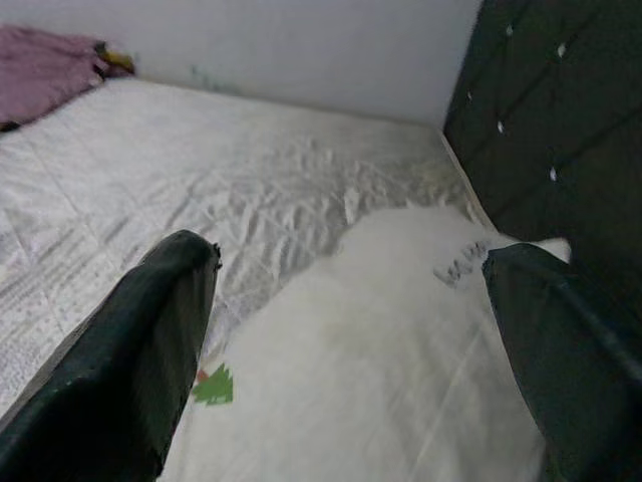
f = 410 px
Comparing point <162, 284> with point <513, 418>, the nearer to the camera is point <162, 284>.
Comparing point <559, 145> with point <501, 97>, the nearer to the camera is point <559, 145>.
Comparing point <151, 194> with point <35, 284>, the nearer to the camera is point <35, 284>.
